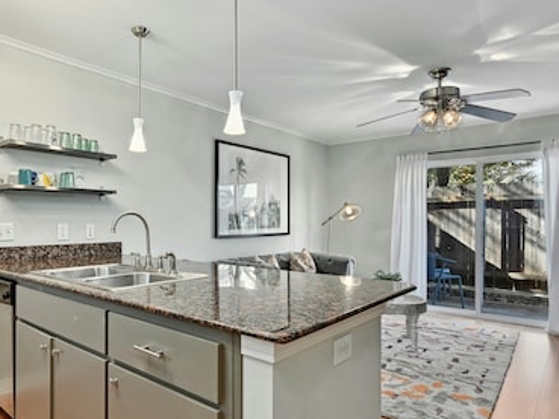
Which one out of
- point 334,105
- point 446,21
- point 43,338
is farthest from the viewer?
point 334,105

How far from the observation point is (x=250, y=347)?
1.09m

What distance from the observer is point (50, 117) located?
2770 mm

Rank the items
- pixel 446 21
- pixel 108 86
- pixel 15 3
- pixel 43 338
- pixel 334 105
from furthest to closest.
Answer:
pixel 334 105
pixel 108 86
pixel 446 21
pixel 15 3
pixel 43 338

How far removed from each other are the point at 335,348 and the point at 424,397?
6.29ft

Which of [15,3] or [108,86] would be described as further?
[108,86]

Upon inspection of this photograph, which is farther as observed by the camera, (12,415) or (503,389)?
(503,389)

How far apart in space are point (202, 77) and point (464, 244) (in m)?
4.11

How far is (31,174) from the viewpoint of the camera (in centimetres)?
251

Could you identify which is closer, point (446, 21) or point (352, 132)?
point (446, 21)

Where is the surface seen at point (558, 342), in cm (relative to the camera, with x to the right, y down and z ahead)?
(278, 137, 458)

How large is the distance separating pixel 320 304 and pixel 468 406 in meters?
2.01

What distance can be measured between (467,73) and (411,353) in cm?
245

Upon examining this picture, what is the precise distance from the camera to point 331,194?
6543 mm

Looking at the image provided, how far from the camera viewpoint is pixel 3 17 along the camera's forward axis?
227 cm

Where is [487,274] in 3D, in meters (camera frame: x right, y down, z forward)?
(2.54, 0.83, 5.53)

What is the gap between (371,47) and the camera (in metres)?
3.01

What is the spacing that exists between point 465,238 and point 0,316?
17.6 ft

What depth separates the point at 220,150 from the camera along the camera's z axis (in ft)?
14.2

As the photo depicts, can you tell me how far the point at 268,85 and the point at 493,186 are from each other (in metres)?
3.40

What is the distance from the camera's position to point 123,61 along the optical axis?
2.98 meters

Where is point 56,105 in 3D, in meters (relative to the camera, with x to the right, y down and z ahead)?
(-1.67, -0.78, 2.81)

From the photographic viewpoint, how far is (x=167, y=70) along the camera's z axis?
3215mm
